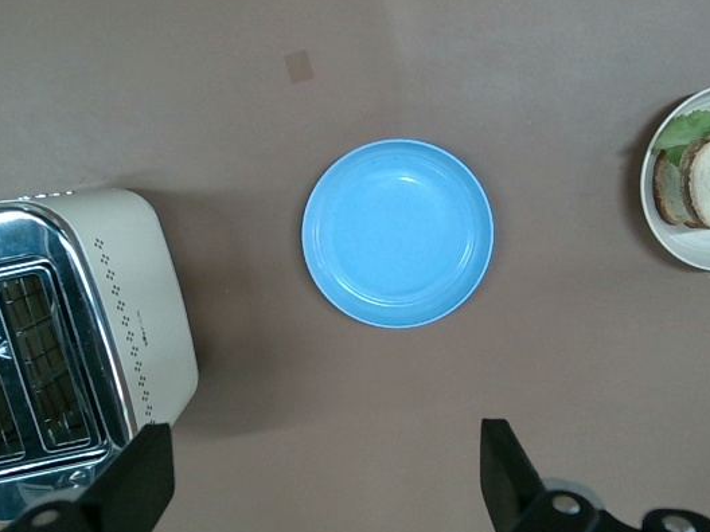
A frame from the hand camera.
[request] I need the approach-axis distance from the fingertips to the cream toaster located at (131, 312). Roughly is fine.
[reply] 26 cm.
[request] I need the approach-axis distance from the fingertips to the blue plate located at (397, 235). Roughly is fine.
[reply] 40 cm.
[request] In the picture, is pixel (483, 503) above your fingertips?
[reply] No.
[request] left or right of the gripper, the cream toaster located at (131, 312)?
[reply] Left.
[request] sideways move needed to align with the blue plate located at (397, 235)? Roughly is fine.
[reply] Right 5 cm.
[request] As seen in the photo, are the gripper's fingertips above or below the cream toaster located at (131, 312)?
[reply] Below.
